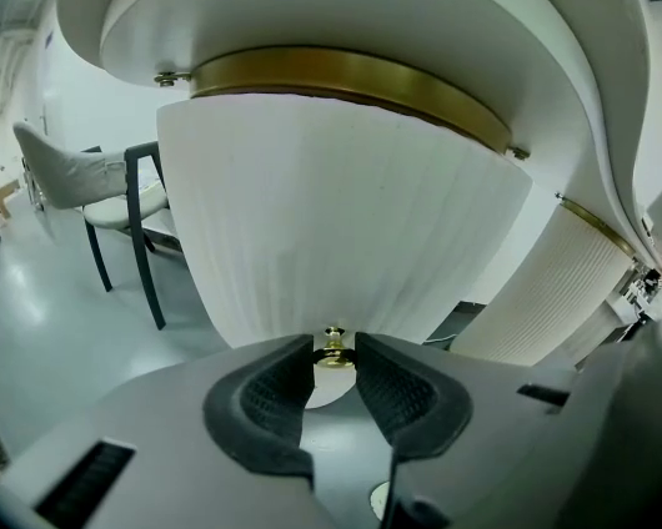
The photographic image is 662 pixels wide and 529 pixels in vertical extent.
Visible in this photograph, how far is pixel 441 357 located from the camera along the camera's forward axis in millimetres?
71

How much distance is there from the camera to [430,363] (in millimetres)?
68

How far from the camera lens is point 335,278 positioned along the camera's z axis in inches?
3.73

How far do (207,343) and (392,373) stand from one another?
80.1 cm

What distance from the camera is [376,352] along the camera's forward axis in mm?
93

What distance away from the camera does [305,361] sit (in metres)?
0.105

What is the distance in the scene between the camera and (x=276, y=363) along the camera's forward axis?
8.1cm

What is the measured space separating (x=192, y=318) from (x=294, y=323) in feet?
2.749

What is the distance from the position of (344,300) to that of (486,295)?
1.116 metres

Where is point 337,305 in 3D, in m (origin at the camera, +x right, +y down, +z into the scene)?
(0.004, 0.023, 0.104)

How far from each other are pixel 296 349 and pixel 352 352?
0.036 metres

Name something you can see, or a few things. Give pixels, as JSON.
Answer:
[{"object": "drawer", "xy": [336, 213]}]

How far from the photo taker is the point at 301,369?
0.335 feet

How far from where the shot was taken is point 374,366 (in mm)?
96

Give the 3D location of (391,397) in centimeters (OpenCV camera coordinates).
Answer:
(2.8, 6.4, 8.0)
